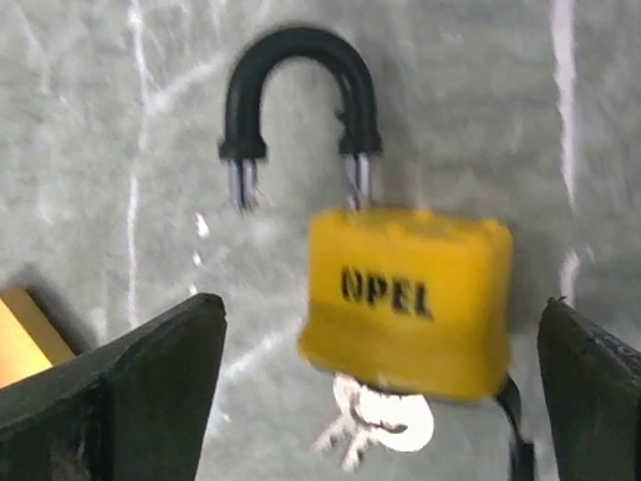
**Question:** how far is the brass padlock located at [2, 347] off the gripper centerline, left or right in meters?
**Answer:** left by 0.123 m

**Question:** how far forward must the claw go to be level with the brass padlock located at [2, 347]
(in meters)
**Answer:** roughly 0.017 m

